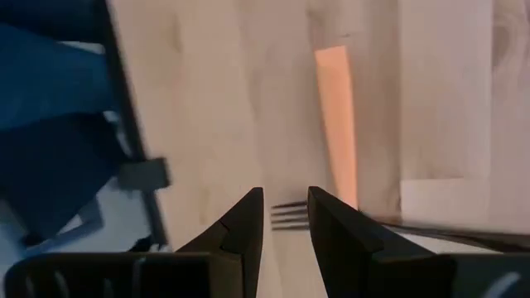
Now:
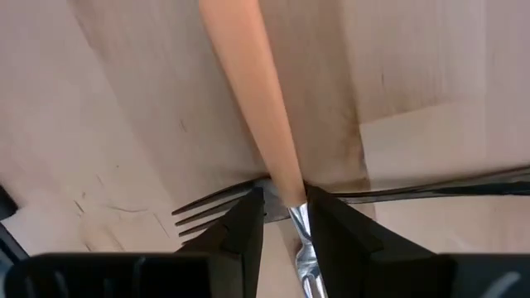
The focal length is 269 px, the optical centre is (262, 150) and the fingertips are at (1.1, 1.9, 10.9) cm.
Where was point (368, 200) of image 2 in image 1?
[397, 230]
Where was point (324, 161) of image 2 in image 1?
[374, 200]
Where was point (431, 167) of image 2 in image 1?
[447, 219]
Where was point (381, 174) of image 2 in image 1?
[411, 216]
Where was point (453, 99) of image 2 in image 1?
[465, 177]
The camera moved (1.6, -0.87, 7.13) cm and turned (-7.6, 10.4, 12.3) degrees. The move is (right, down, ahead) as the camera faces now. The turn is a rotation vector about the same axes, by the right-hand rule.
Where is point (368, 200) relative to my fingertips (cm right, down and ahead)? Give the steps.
In image 1: (397, 230)
Lens distortion: small
With the camera's turn undone = (397, 230) rotated by (7.6, -10.4, -12.3) degrees = (347, 166)
Disparity in y = 166 - 200 = -34 px
Pixels from centre = 166 - 150 = 16 px
Depth = (focal length * move down - pixels from centre * move ahead) / disparity = (269 * (-0.87) - 16 * 7.13) / (-34) = (-234.03 - 114.08) / (-34) = -348.11 / (-34) = 10.2 cm
Right of the camera = (x - centre x) * depth / focal length = (368 - 262) * 10.2 / 269 = 4.0 cm
Down from the camera = (y - centre y) * depth / focal length = (200 - 150) * 10.2 / 269 = 1.9 cm
Offset = (right, down, depth) - fingertips = (4.0, 1.9, 10.2) - (1.1, 1.9, 10.9) = (2.9, 0.0, -0.7) cm
Between the fingers? maybe
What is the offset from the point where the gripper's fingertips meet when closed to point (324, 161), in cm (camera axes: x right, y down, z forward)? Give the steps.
In image 1: (374, 200)
Lens distortion: small
With the camera's turn undone = (374, 200) rotated by (7.6, -10.4, -12.3) degrees = (323, 144)
Disparity in y = 144 - 161 = -17 px
Pixels from centre = 144 - 150 = -6 px
Depth = (focal length * move down - pixels from centre * move ahead) / disparity = (269 * (-0.87) - (-6) * 7.13) / (-17) = (-234.03 - (-42.78)) / (-17) = -191.25 / (-17) = 11.2 cm
Right of the camera = (x - centre x) * depth / focal length = (324 - 262) * 11.2 / 269 = 2.6 cm
Down from the camera = (y - centre y) * depth / focal length = (161 - 150) * 11.2 / 269 = 0.5 cm
Offset = (right, down, depth) - fingertips = (2.6, 0.5, 11.2) - (1.1, 1.9, 10.9) = (1.5, -1.4, 0.3) cm
Between the fingers? maybe
